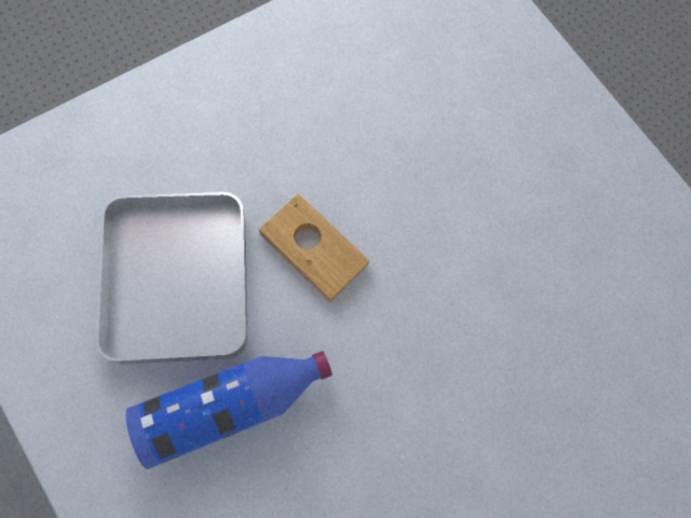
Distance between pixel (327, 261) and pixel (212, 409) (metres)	0.216
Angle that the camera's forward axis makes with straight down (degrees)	17
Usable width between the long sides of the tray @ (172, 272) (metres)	0.158
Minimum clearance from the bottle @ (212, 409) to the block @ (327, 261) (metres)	0.064
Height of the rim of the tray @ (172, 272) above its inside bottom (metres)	0.029
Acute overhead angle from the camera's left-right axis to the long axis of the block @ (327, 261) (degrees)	44
